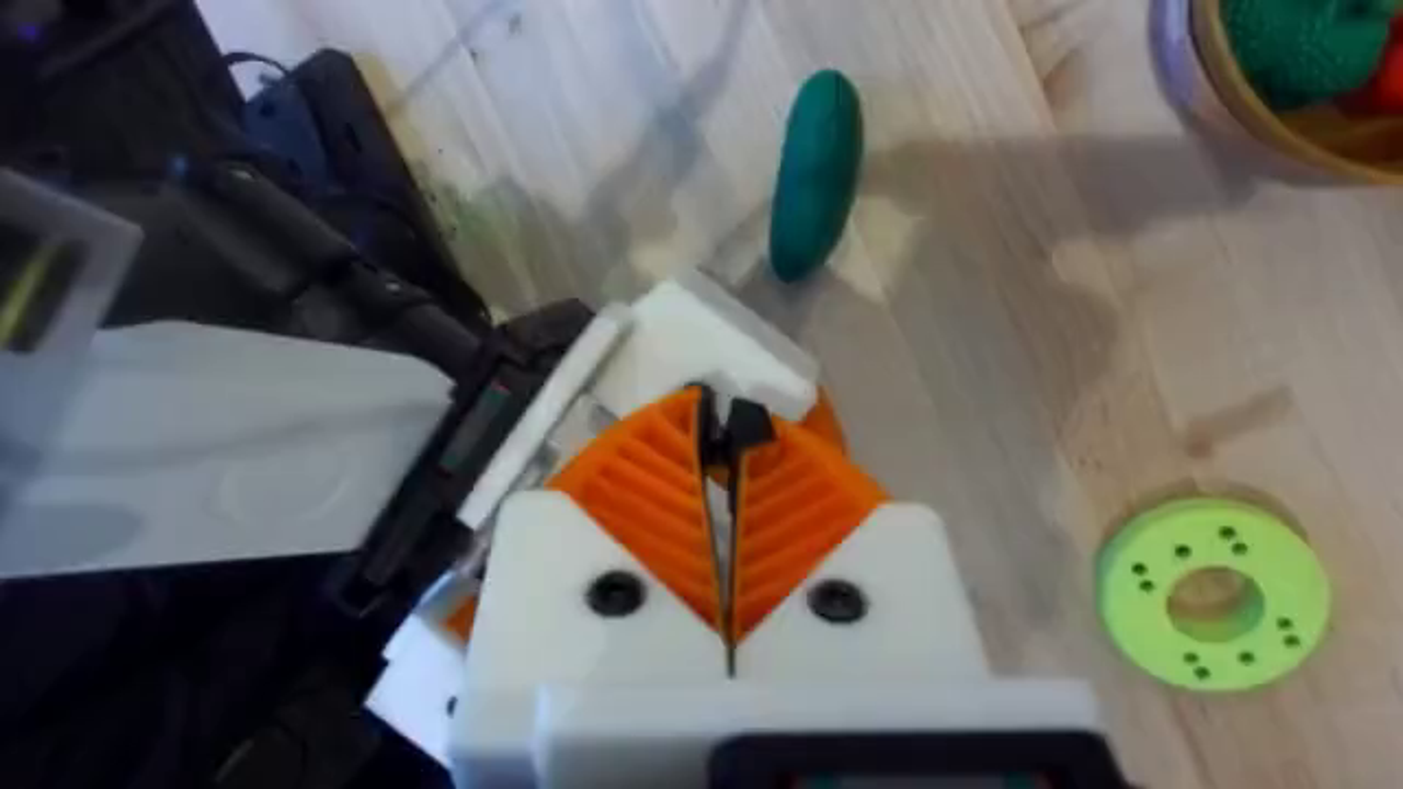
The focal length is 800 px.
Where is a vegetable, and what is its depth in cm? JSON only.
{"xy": [818, 163], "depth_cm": 33.5}
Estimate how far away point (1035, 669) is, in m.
0.395
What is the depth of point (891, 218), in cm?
36.1
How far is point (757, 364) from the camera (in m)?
0.208
